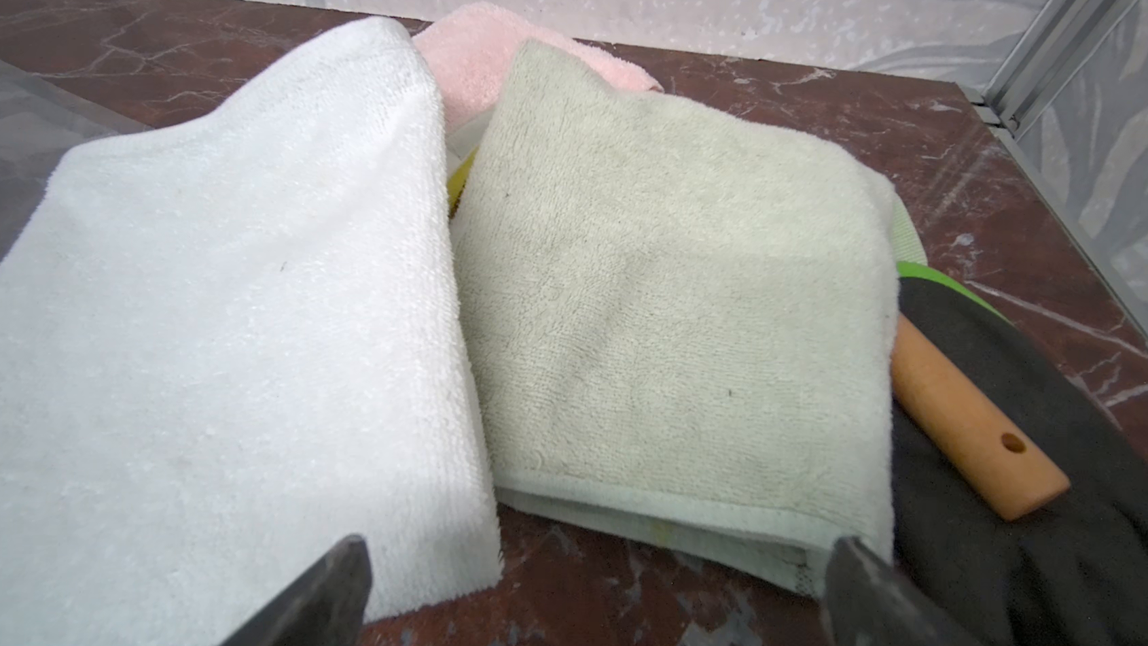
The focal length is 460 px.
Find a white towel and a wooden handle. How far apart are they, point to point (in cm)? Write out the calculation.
White towel: at (676, 268), depth ≈ 18.3 cm
Wooden handle: at (998, 458), depth ≈ 15.2 cm
Gap across the image ≈ 11.9 cm
Depth gap = 18.3 − 15.2 = 3.1 cm
Total distance = √(gap across the image² + depth gap²) = √(11.9² + 3.1²) = 12.3 cm
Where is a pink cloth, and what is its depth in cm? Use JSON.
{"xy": [468, 45], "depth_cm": 29.5}
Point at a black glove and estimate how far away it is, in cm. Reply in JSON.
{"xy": [1097, 589], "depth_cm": 14.2}
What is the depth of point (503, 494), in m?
0.156
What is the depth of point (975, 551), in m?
0.146
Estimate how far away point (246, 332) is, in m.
0.156
